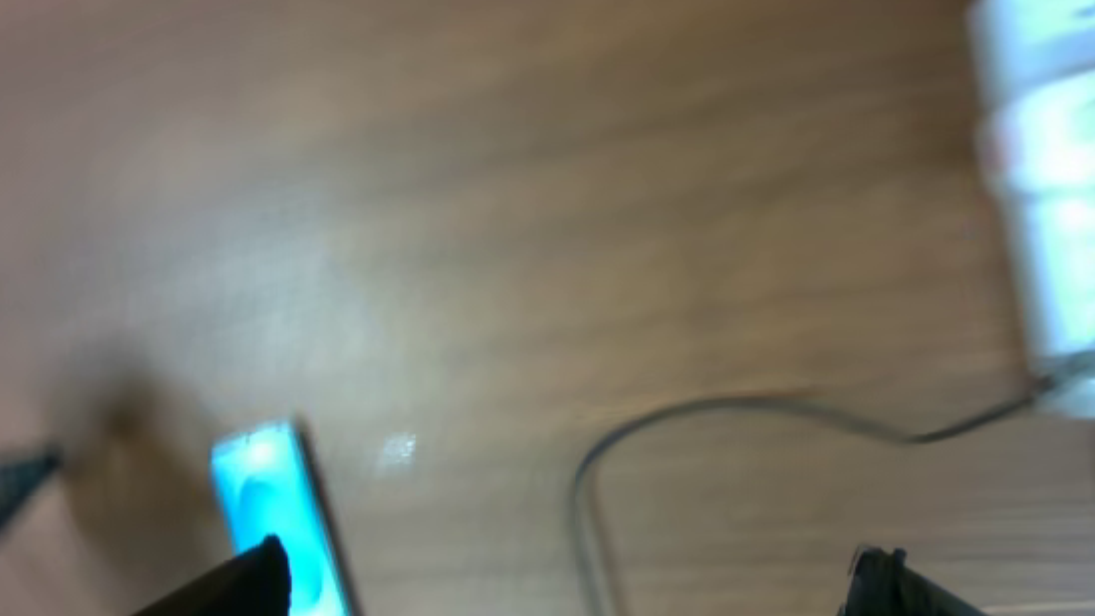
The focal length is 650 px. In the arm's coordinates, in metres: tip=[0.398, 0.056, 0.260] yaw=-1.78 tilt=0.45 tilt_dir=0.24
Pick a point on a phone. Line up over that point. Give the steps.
Phone: pixel (266, 485)
Where the gripper would land: (672, 394)
Offset right in the picture ≈ -0.258 m
Offset up in the picture ≈ -0.066 m
Picture right, in the arm's axes = (cos(yaw), sin(yaw)) = (cos(-1.78), sin(-1.78)) = (-0.208, -0.978)
Picture up, in the arm's axes = (-sin(yaw), cos(yaw)) = (0.978, -0.208)
Move = offset right · picture right + offset up · picture up = -0.258 · (-0.208, -0.978) + (-0.066) · (0.978, -0.208) = (-0.011, 0.266) m
New position = tip + move = (0.398, 0.056) + (-0.011, 0.266) = (0.387, 0.322) m
Distance to move = √((-0.011)² + 0.266²) = 0.266 m
Lined up before moving (within 0.02 m)? 0.266 ≥ 0.02, so no
